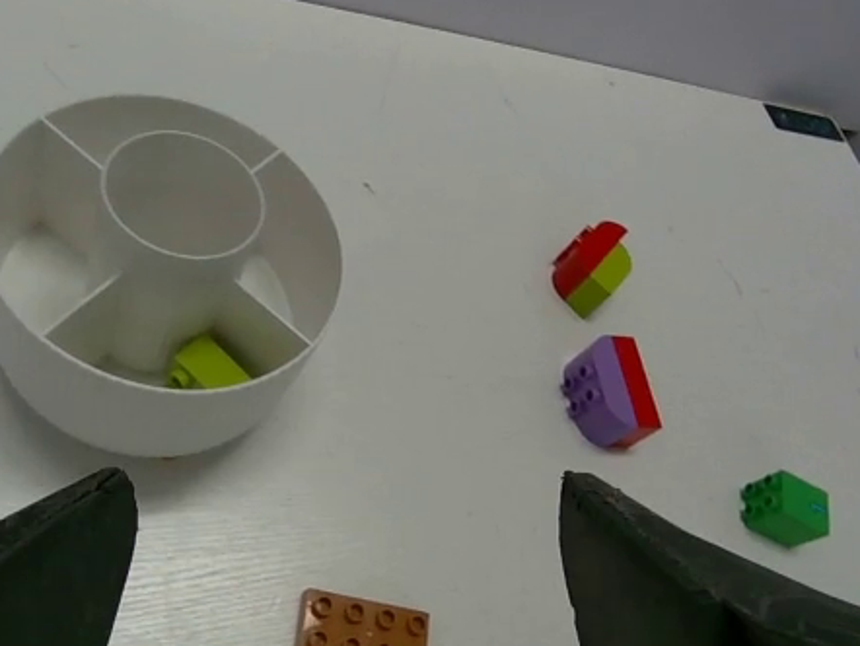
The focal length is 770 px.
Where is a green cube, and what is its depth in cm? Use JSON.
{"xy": [785, 510], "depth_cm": 47.5}
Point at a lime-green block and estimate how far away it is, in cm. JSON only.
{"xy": [608, 277], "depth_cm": 50.5}
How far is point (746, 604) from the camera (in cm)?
8.1
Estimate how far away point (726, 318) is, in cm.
58.5
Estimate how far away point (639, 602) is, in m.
0.103
